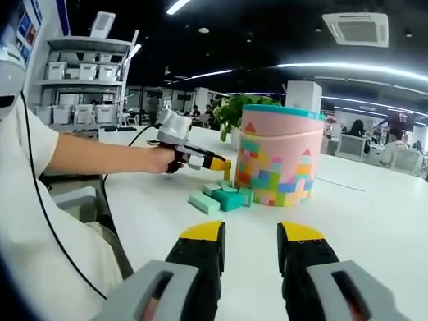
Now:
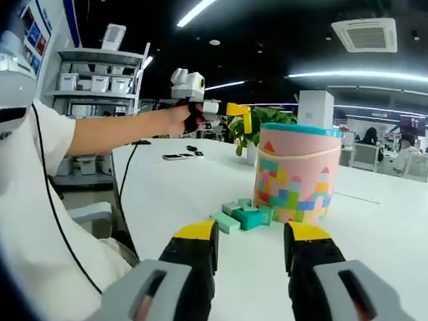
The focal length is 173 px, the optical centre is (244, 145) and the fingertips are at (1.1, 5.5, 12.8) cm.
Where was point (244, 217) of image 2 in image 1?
[224, 198]
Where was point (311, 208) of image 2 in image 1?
[292, 190]
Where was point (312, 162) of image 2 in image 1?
[293, 143]
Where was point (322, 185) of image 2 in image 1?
[304, 167]
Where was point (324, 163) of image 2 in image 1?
[305, 145]
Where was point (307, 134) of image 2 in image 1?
[288, 115]
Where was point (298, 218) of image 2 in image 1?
[279, 201]
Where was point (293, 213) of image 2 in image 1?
[273, 195]
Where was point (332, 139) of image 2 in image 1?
[314, 122]
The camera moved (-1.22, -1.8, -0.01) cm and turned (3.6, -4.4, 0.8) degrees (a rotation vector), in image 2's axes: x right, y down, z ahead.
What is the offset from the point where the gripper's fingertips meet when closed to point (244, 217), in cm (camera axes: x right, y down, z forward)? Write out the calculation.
Same point in image 1: (224, 198)
Lens distortion: small
Corrected for the turn = (224, 198) rotated by (-3.6, 4.4, -0.8) degrees = (238, 210)
Disparity in y = 210 - 217 = -7 px, too small to triangulate
Depth ≈ 30.2 cm
Right of the camera ≈ 0.1 cm
Down from the camera ≈ 13.6 cm
From the fingertips = (right, down, depth) - fingertips = (0.1, 13.6, 30.2) - (1.1, 5.5, 12.8) = (-1.0, 8.1, 17.4) cm
If I closed now, would that point be between the fingertips? no
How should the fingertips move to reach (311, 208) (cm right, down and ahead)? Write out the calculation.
Same point in image 1: (292, 190)
Lens distortion: too large to triangulate
Depth ≈ 32.4 cm
Right of the camera ≈ 13.9 cm
Down from the camera ≈ 13.1 cm
From the fingertips = (right, down, depth) - fingertips = (13.9, 13.1, 32.4) - (1.1, 5.5, 12.8) = (12.8, 7.6, 19.6) cm
If I closed now, would that point be between the fingertips? no
